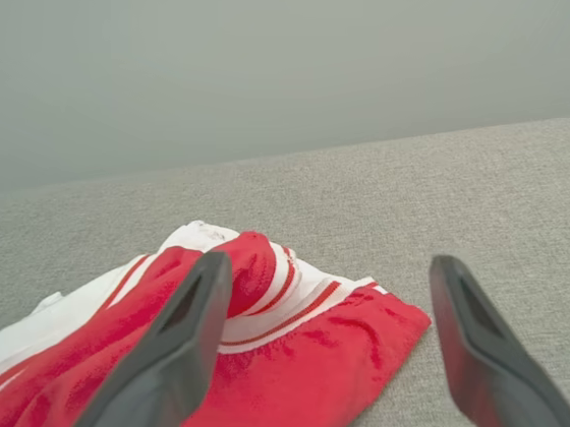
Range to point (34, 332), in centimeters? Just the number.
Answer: 19.7
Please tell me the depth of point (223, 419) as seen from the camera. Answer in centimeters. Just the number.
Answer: 16.6
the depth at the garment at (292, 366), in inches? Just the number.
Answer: 7.8
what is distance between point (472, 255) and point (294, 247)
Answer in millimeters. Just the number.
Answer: 101
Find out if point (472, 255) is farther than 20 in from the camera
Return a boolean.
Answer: False
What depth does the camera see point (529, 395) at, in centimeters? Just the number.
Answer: 6.9
